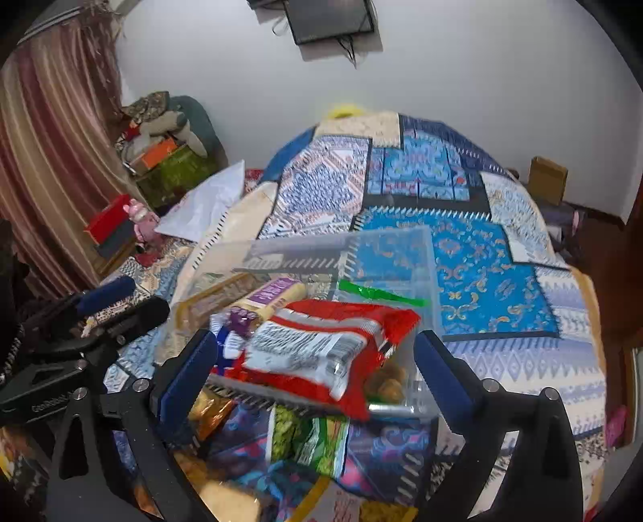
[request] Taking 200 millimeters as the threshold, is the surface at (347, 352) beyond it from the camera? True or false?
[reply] False
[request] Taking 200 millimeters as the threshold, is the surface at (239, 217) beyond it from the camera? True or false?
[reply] True
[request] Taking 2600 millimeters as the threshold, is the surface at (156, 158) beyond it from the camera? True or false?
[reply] False
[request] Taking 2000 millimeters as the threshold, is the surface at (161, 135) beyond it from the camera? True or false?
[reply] False
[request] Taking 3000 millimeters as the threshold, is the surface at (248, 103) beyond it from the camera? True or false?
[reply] False
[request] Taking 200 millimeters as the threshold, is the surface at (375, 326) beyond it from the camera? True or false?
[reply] False
